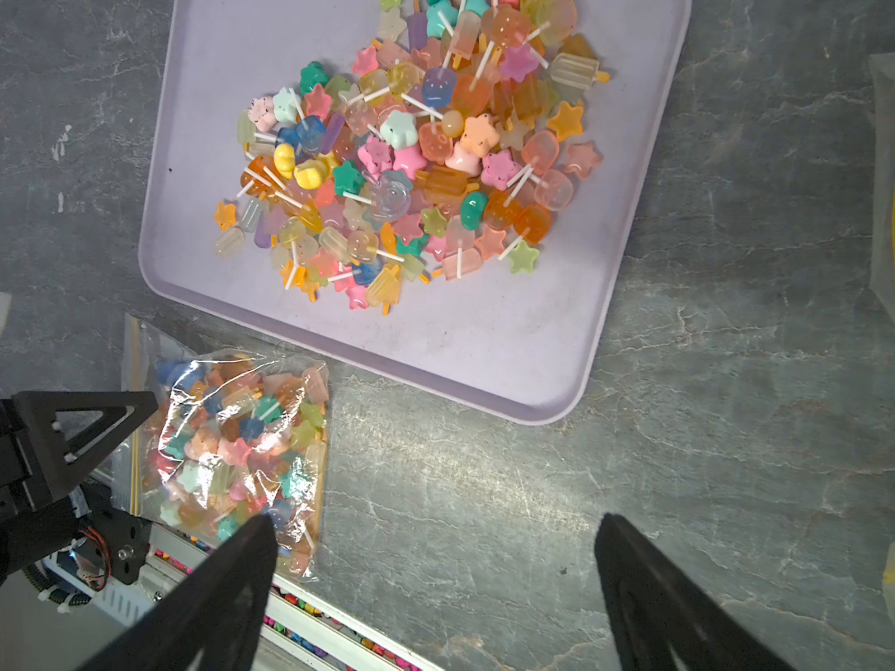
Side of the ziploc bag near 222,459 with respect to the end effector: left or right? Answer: Left, judging by the image.
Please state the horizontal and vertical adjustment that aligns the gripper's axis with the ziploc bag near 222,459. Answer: Move 17.7 centimeters left and 14.6 centimeters down.
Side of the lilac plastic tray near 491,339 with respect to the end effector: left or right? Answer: Right, judging by the image.
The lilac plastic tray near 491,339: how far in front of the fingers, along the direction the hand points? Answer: 16.6 centimeters more.
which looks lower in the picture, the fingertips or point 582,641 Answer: In the picture, point 582,641 appears lower than the fingertips.
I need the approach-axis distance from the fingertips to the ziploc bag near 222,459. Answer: Still 17.2 centimeters.
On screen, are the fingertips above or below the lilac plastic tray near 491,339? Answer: In the camera image, the fingertips are below the lilac plastic tray near 491,339.
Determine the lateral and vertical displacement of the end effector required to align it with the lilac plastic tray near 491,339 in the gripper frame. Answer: It's 3.9 centimeters right and 3.4 centimeters down.
